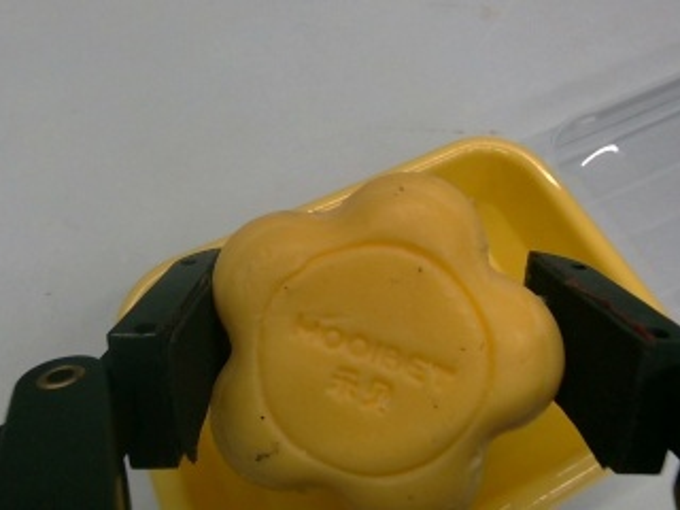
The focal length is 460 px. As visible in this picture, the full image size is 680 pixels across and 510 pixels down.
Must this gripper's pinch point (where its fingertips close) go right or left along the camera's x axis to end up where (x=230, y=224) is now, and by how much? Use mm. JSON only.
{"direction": "left", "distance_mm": 47}

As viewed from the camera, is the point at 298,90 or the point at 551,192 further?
the point at 298,90

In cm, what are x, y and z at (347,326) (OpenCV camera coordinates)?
(0.1, 1.1, 7.0)

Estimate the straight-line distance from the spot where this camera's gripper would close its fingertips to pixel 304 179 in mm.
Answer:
74

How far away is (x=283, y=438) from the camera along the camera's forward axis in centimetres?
6.9

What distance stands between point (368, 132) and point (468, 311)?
0.129 metres

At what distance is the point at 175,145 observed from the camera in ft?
0.588

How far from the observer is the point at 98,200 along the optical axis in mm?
168

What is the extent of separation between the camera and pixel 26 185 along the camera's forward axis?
6.69 inches

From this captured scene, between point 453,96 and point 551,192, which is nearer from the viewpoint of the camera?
point 551,192

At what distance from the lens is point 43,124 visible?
182mm

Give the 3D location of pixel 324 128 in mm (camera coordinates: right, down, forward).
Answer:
(-6, -51, 185)

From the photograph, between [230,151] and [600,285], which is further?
[230,151]

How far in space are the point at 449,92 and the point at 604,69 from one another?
0.071 m

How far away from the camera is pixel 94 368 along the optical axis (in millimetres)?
65

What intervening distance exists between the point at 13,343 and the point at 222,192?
0.084 meters

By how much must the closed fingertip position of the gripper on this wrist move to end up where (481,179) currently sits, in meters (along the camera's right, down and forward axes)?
(0.036, -0.031, 0.031)

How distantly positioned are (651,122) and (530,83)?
50mm

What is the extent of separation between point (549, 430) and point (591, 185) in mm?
95

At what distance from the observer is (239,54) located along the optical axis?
200mm

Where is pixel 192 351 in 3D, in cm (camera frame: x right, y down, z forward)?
(-2.3, 1.5, 7.2)

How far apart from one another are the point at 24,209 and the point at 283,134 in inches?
3.92

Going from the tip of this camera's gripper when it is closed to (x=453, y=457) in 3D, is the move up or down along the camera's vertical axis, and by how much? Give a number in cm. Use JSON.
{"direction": "down", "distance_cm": 2.2}

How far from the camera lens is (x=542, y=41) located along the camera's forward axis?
0.208 m

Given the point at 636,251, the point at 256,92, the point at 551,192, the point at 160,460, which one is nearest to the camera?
the point at 160,460

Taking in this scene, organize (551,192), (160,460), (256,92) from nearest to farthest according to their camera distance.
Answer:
(160,460), (551,192), (256,92)

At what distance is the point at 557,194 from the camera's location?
0.131 meters
